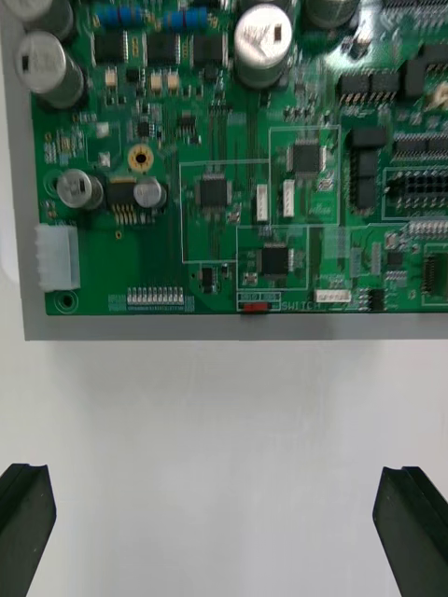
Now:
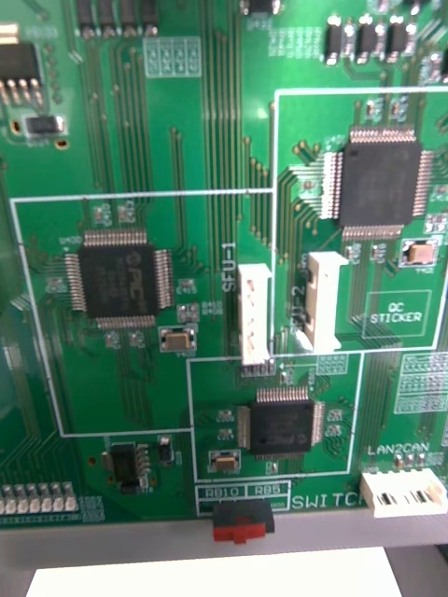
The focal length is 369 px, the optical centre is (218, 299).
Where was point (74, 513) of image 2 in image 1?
[181, 305]
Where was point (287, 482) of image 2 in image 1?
[279, 293]
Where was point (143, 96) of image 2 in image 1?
[226, 130]
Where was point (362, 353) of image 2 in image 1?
[307, 226]
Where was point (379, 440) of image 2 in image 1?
[320, 271]
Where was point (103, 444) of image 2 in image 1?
[198, 267]
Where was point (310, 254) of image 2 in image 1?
[283, 183]
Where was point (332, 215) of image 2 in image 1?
[290, 169]
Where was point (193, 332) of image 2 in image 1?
[239, 214]
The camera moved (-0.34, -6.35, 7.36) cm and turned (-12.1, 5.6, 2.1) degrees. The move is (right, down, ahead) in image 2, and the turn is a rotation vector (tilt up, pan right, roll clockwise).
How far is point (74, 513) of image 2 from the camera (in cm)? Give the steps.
In image 1: (181, 305)
Lens distortion: small
Corrected for the turn = (181, 305) rotated by (12.1, -5.6, -2.1) degrees = (142, 228)
Shift in y = 228 - 513 = -285 px
Pixels from centre = 228 - 299 = -71 px
Depth = (focal length * move down - pixels from centre * move ahead) / shift = (369 * (-6.35) - (-71) * 7.36) / (-285) = (-2343.15 - (-522.56)) / (-285) = -1820.59 / (-285) = 6.4 cm
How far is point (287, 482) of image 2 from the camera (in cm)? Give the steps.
In image 1: (279, 293)
Lens distortion: small
Corrected for the turn = (279, 293) rotated by (12.1, -5.6, -2.1) degrees = (242, 212)
Shift in y = 212 - 482 = -270 px
Pixels from centre = 212 - 299 = -87 px
Depth = (focal length * move down - pixels from centre * move ahead) / shift = (369 * (-6.35) - (-87) * 7.36) / (-270) = (-2343.15 - (-640.32)) / (-270) = -1702.83 / (-270) = 6.3 cm
